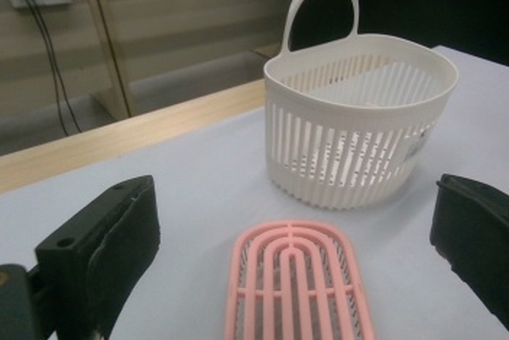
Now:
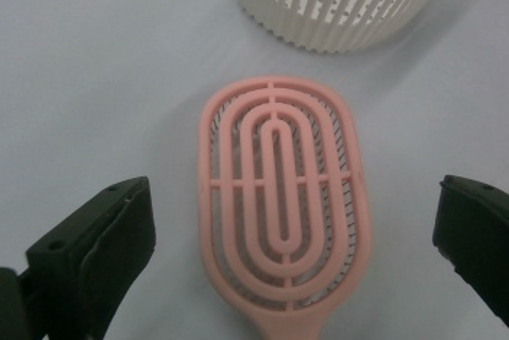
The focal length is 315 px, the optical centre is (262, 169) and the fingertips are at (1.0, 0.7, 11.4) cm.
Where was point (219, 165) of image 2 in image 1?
[245, 279]
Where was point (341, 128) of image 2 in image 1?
[344, 252]
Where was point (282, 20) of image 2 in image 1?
[299, 186]
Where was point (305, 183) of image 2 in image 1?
[316, 294]
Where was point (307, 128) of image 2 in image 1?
[317, 254]
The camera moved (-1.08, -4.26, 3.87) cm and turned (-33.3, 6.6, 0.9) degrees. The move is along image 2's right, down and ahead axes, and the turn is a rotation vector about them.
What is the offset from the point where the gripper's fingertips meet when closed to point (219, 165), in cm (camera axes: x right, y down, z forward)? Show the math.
Match in image 1: (245, 279)
Lens distortion: small
Corrected for the turn = (245, 279) rotated by (33.3, -6.6, -0.9) degrees = (208, 91)
Shift in y = 91 - 165 = -74 px
Pixels from centre = 91 - 169 = -78 px
Depth = (focal length * move down - pixels from centre * move ahead) / shift = (315 * (-4.26) - (-78) * 3.87) / (-74) = (-1341.9 - (-301.86)) / (-74) = -1040.04 / (-74) = 14.1 cm
Right of the camera = (x - centre x) * depth / focal length = (219 - 262) * 14.1 / 315 = -1.9 cm
Down from the camera = (y - centre y) * depth / focal length = (165 - 169) * 14.1 / 315 = -0.2 cm
From the fingertips = (right, down, depth) - fingertips = (-1.9, -0.2, 14.1) - (1.0, 0.7, 11.4) = (-2.9, -0.9, 2.7) cm
Would closing now pinch that exact spot? no
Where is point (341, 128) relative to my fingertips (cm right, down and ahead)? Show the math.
Match in image 1: (344, 252)
Lens distortion: small
Corrected for the turn = (344, 252) rotated by (33.3, -6.6, -0.9) degrees = (306, 62)
Shift in y = 62 - 128 = -66 px
Pixels from centre = 62 - 169 = -107 px
Depth = (focal length * move down - pixels from centre * move ahead) / shift = (315 * (-4.26) - (-107) * 3.87) / (-66) = (-1341.9 - (-414.09)) / (-66) = -927.81 / (-66) = 14.1 cm
Right of the camera = (x - centre x) * depth / focal length = (341 - 262) * 14.1 / 315 = 3.5 cm
Down from the camera = (y - centre y) * depth / focal length = (128 - 169) * 14.1 / 315 = -1.8 cm
From the fingertips = (right, down, depth) - fingertips = (3.5, -1.8, 14.1) - (1.0, 0.7, 11.4) = (2.5, -2.5, 2.7) cm
Would closing now pinch that exact spot? no
